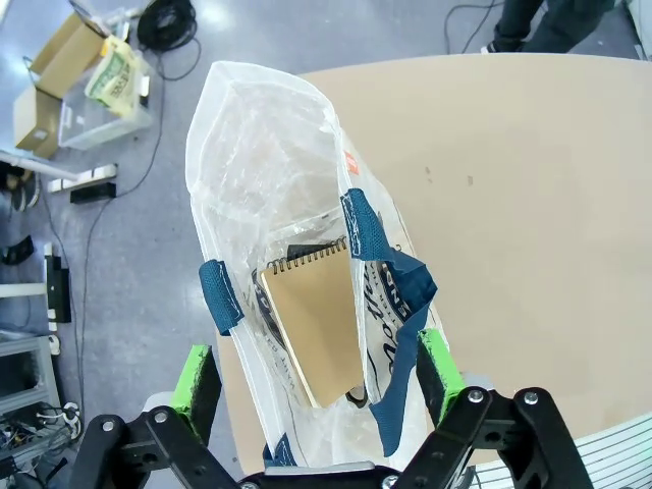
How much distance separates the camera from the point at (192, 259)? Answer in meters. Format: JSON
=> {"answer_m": 1.48}
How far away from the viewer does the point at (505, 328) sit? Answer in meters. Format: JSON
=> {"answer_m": 0.45}
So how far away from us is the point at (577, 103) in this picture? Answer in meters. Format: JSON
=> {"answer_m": 0.44}
